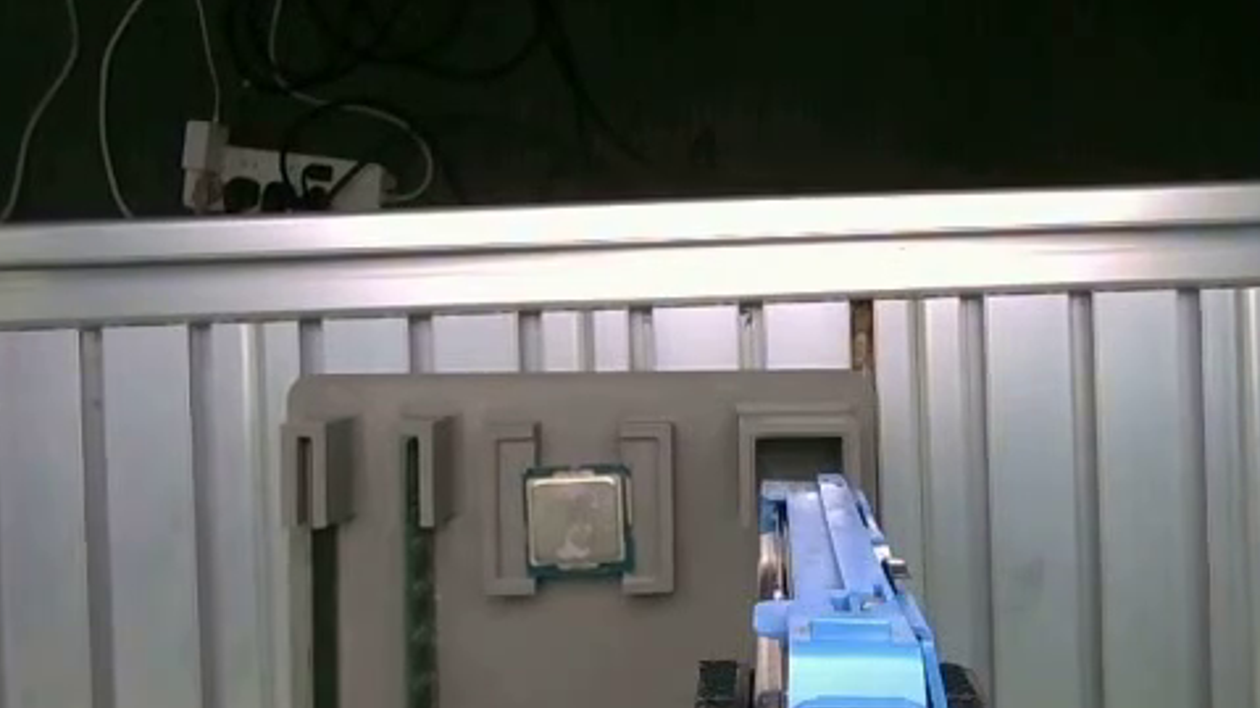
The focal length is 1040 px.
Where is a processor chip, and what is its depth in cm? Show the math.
Pixel: (577, 506)
Edges: (577, 469), (577, 575)
Span in the image = 575 - 469 = 106 px
Actual span ~ 3.6 cm
Depth = focal length * actual span / span in the image = 1040 * 3.6 / 106 = 35.3 cm
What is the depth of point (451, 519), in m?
0.36
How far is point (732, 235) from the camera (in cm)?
37.7
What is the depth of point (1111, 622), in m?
0.38
